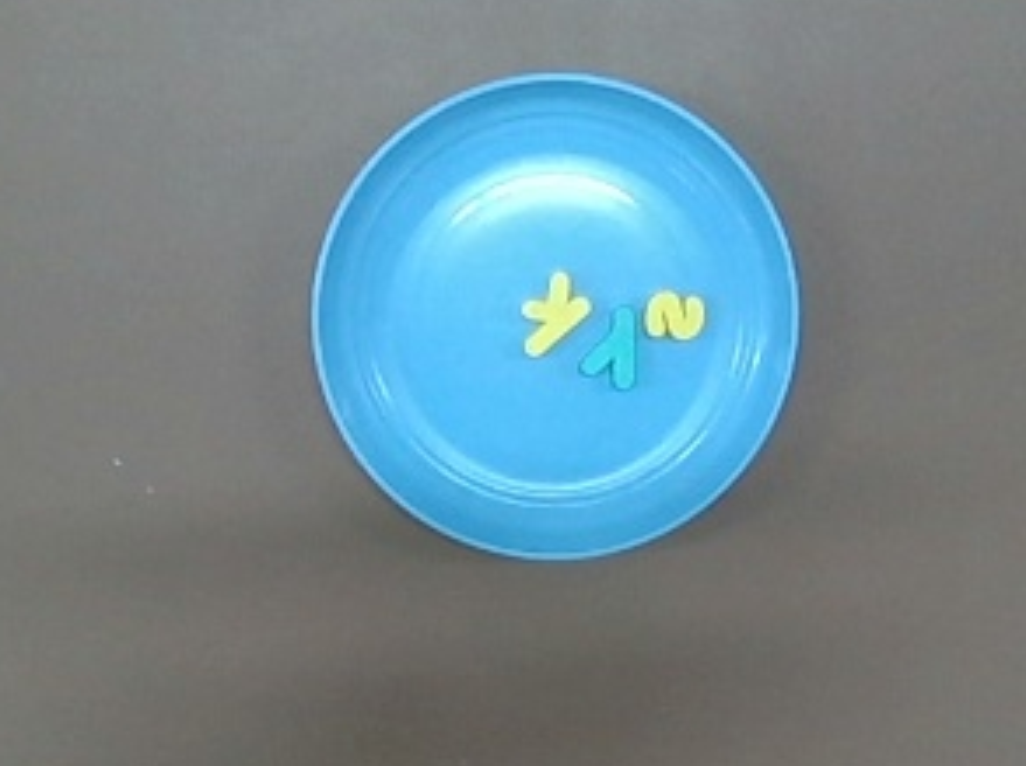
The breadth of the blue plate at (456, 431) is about 19.9cm.
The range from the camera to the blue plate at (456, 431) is 57.7cm.
